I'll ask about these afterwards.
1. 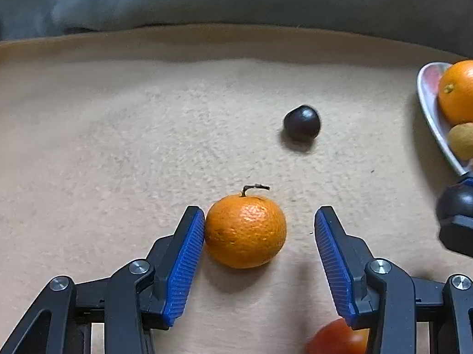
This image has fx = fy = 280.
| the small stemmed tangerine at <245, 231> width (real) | 3.8 cm. |
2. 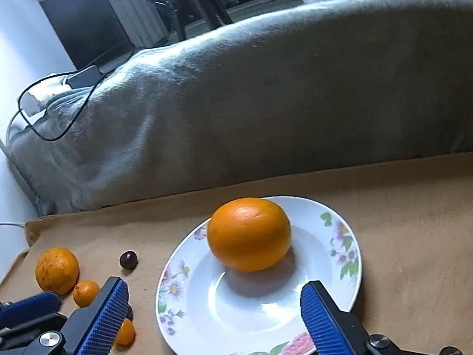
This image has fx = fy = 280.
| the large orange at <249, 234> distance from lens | 22.2 cm. |
